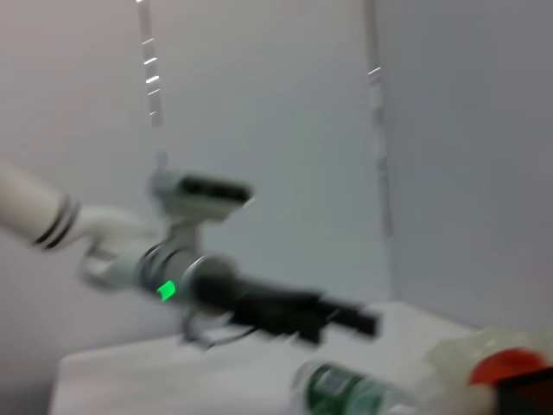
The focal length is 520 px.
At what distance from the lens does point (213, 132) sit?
0.889 meters

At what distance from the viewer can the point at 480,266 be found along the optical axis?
0.773 m

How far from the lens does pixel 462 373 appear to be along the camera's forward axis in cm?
55.0

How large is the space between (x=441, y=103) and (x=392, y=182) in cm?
19.6

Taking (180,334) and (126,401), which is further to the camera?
(180,334)

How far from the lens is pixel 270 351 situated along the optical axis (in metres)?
0.751

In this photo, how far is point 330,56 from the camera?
95.0 cm

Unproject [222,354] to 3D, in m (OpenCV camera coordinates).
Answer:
(-0.086, 0.209, 0.755)

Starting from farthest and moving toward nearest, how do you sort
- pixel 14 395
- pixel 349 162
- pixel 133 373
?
1. pixel 349 162
2. pixel 14 395
3. pixel 133 373

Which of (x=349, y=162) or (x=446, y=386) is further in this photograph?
(x=349, y=162)

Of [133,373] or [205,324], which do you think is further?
[205,324]

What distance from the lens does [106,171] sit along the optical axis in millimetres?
839

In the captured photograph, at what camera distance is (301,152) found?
93.9cm

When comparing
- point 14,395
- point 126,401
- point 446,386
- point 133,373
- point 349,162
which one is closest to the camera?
point 446,386

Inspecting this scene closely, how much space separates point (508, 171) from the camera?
27.63 inches

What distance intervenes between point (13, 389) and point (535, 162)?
81.3 centimetres

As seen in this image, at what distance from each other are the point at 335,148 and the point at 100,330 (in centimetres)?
50.9

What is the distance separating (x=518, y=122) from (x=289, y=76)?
1.317 feet

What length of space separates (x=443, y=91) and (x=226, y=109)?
353mm

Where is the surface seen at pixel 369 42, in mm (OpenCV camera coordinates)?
(160, -305, 968)

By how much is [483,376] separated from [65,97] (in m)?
0.694

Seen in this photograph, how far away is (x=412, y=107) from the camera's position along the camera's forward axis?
881mm

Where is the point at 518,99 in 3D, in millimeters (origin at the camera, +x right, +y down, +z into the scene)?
(300, -138, 672)
